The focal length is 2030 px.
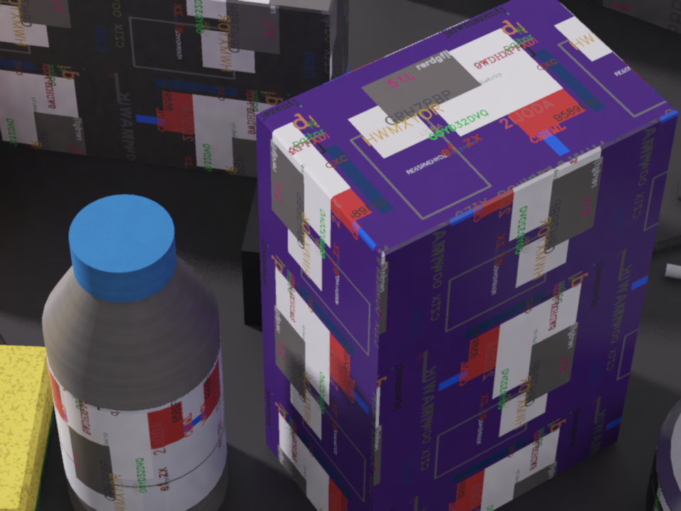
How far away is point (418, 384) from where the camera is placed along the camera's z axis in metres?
0.581

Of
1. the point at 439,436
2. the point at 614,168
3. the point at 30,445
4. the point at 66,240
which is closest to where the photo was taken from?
the point at 614,168

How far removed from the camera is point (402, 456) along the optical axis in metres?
0.604

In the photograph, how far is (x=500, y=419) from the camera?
2.044ft

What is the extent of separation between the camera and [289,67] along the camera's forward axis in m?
0.714

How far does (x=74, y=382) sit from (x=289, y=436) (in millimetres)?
88

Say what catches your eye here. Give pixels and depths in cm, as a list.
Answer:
- box [457, 262]: 55.1 cm

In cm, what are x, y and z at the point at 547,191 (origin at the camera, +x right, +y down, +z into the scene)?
(5.6, -1.7, 55.3)

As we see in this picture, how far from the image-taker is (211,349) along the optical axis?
1.974 feet

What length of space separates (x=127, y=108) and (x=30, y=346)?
111 millimetres

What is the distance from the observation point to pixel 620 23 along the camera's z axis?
32.25 inches

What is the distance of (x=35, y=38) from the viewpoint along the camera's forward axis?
0.725 meters

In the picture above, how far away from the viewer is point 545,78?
0.572 metres

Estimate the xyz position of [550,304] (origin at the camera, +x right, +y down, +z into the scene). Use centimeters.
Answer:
(6.2, 1.4, 59.4)

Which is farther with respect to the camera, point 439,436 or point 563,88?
point 439,436

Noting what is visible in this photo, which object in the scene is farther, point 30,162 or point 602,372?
point 30,162

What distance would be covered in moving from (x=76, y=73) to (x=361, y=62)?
0.125 m

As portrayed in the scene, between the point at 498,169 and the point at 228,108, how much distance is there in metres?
0.206
